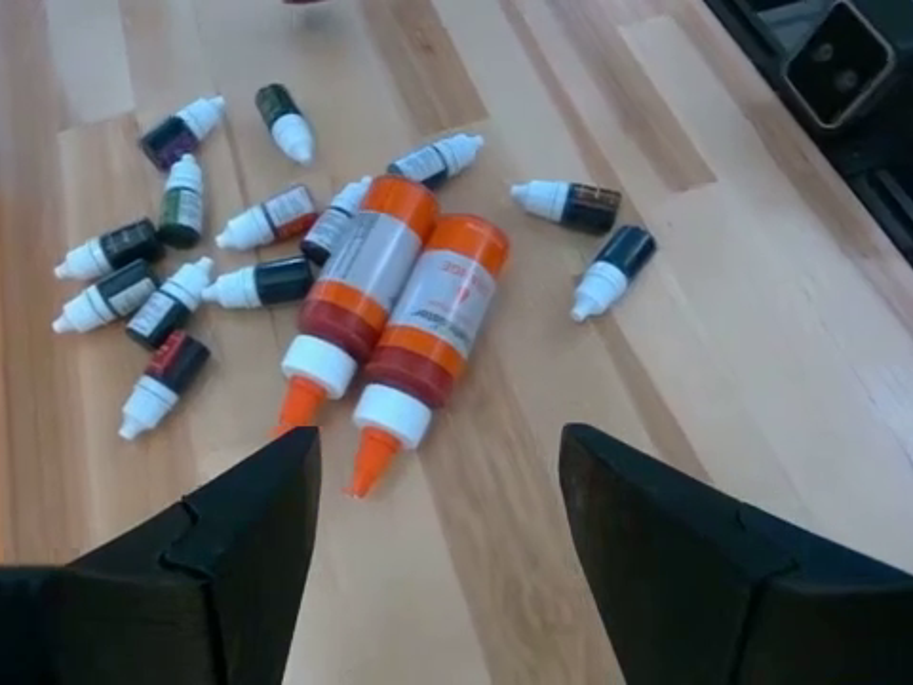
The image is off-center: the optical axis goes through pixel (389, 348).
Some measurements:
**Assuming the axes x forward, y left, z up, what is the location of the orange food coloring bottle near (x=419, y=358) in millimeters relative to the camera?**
(229, -11, -3)

